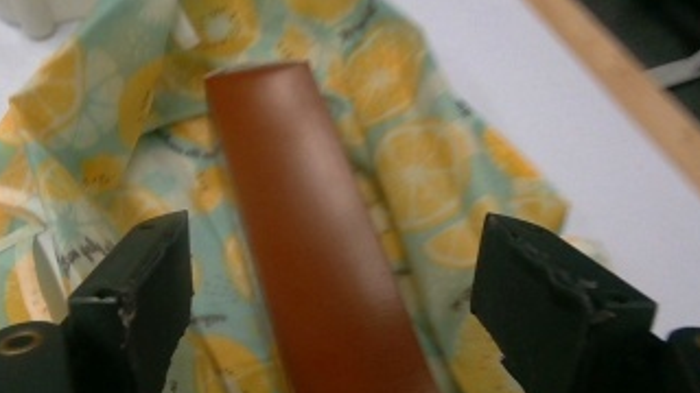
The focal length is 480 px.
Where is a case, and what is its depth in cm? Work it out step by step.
Location: (294, 160)
Opposite edges: (270, 306), (387, 265)
Size in the image = √((387 − 270)² + (306 − 265)²) = 124 px
Real size ≈ 4.6 cm
Distance from the camera = focal length × real size ÷ size in the image = 480 × 4.6 ÷ 124 = 17.8 cm
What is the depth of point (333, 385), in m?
0.16
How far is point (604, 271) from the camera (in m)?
0.08
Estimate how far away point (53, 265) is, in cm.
19.6
